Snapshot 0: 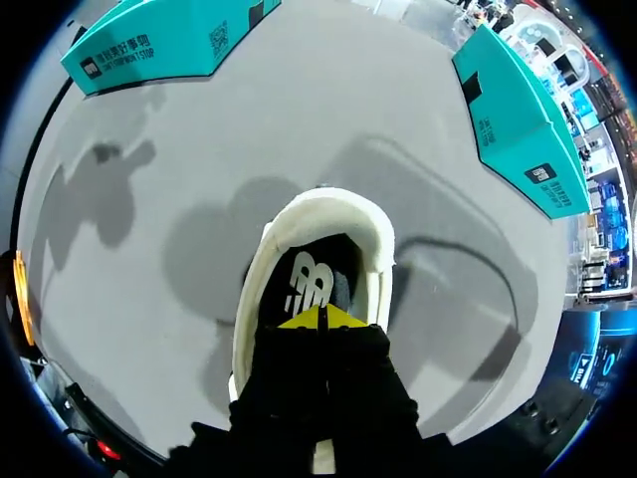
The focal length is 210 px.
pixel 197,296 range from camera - 0.16 m.
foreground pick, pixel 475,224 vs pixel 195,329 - Pixel 195,329.
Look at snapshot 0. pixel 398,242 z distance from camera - 0.20 m.
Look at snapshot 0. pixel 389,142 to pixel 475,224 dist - 0.16 m.
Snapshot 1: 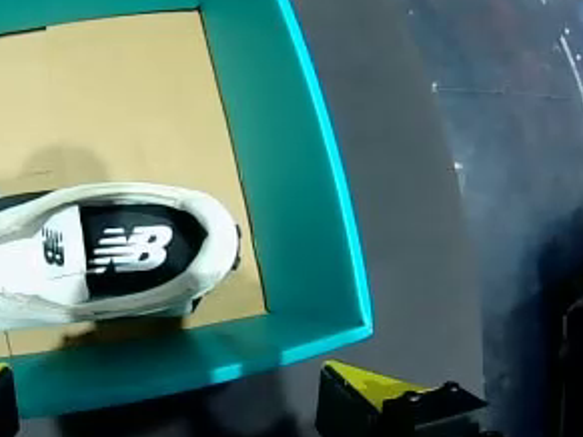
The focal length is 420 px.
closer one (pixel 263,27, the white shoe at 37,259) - The white shoe at 37,259.
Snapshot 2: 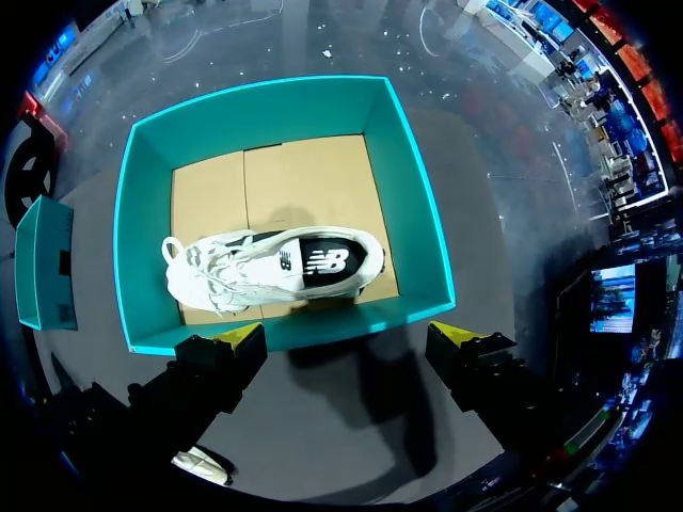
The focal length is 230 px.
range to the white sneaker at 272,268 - 0.22 m.
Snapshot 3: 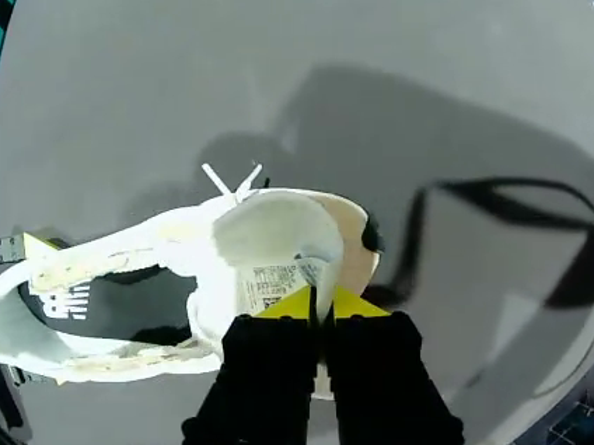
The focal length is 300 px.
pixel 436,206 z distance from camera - 0.22 m.
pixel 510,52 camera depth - 0.22 m.
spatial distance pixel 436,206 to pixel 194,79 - 0.22 m.
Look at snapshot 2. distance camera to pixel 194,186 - 0.31 m.
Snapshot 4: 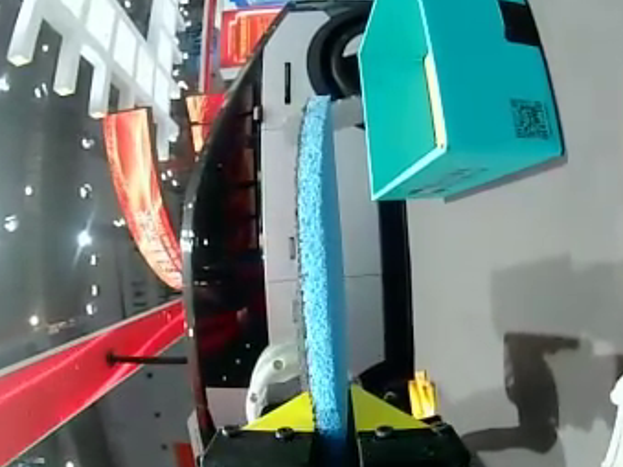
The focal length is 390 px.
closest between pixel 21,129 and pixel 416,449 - Pixel 416,449.
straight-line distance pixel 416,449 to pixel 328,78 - 2.84 m.
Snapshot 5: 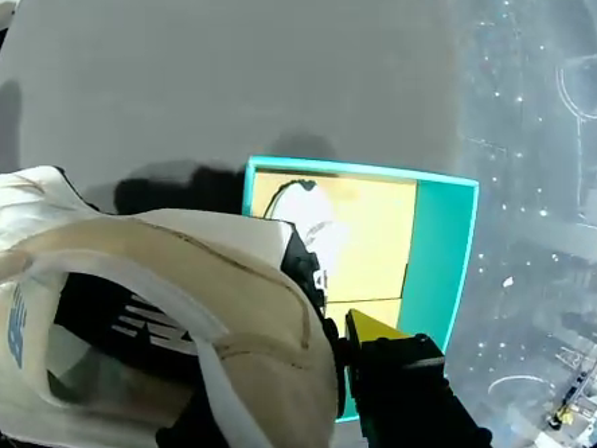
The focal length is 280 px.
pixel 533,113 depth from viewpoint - 0.49 m.
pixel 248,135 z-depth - 0.40 m.
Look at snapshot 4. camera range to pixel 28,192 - 5.20 m.
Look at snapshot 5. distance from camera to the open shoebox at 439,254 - 0.40 m.
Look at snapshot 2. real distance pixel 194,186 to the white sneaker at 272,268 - 0.23 m.
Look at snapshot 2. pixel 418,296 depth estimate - 0.28 m.
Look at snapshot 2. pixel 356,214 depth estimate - 0.35 m.
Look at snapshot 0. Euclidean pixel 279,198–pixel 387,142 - 0.13 m.
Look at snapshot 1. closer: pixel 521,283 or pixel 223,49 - Pixel 223,49.
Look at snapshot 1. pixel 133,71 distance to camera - 0.33 m.
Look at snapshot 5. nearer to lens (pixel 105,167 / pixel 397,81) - Pixel 105,167.
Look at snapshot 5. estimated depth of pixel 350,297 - 0.47 m.
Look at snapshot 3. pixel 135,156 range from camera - 0.21 m.
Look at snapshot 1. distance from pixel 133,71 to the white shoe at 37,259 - 0.20 m.
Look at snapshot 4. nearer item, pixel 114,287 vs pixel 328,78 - Pixel 328,78.
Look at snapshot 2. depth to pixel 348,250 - 0.28 m.
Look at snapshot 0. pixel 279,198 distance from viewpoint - 0.19 m.
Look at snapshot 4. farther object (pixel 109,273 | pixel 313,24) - Pixel 109,273.
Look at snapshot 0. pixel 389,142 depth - 0.22 m.
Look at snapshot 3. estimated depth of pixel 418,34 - 0.22 m.
